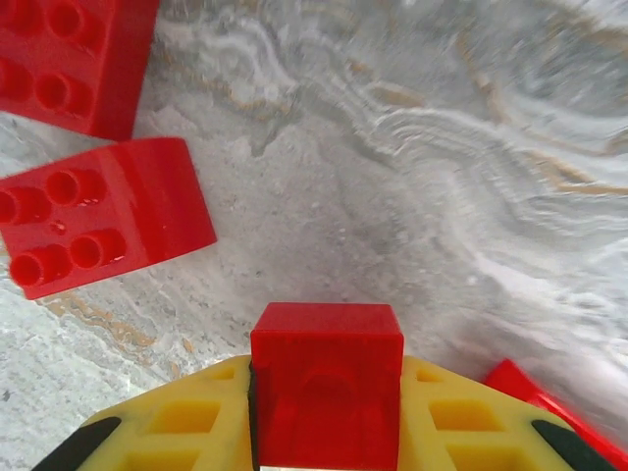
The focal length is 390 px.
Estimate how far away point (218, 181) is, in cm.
11.2
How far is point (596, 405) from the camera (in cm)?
11.7
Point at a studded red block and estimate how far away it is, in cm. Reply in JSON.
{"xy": [69, 59], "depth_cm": 9.0}
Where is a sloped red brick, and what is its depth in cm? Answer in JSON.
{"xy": [98, 216], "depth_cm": 9.5}
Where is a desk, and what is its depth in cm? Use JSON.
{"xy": [412, 196], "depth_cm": 11.1}
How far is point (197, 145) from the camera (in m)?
0.111
